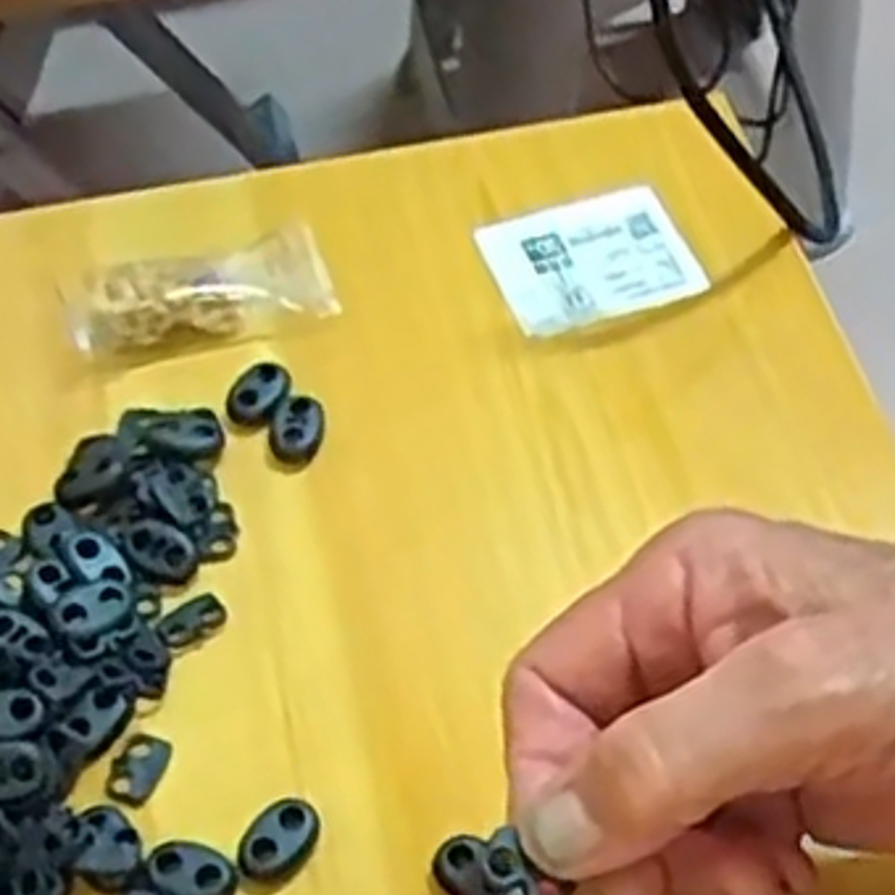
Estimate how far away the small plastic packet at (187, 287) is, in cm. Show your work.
Endpoints: (69, 328), (329, 269)
True size ≈ 8.0 cm
Apparent size = √((329 − 69)² + (328 − 269)²) = 267 px
Focal length ≈ 1530 px
Depth = focal length × true size / apparent size = 1530 × 8.0 / 267 = 45.8 cm
